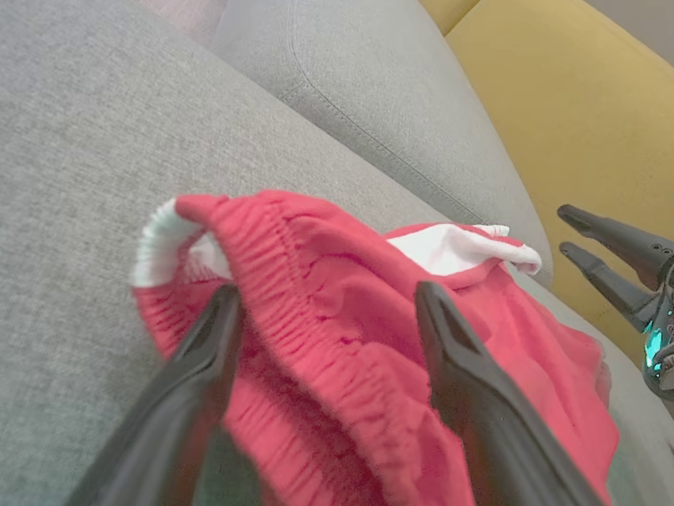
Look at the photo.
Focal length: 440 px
### Please estimate how far the surface at 81,4 lies from the surface at 291,170.
11.5 cm

### the depth at the surface at 319,278?
11.2 cm

### How far is the surface at 476,380 to the surface at 319,278?
4.8 cm

### Which is closer to the camera if you compare the surface at 512,127 and the surface at 476,380?
the surface at 476,380

